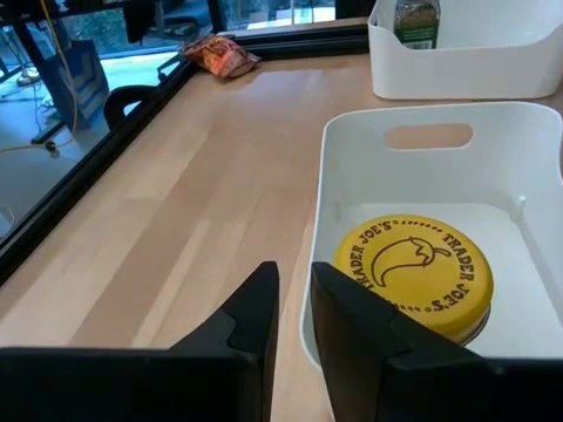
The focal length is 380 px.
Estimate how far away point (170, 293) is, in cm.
28.0
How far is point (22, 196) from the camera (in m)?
2.084
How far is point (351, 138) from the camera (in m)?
0.271
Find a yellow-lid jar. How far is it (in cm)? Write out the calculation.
Position in the image: (412, 272)
Opposite edges: (361, 225), (487, 309)
Size in pixels = √((487 - 361)² + (309 - 225)²) = 151 px
Real size ≈ 4.7 cm
Depth = focal length × real size / size in pixels = 380 × 4.7 / 151 = 11.8 cm
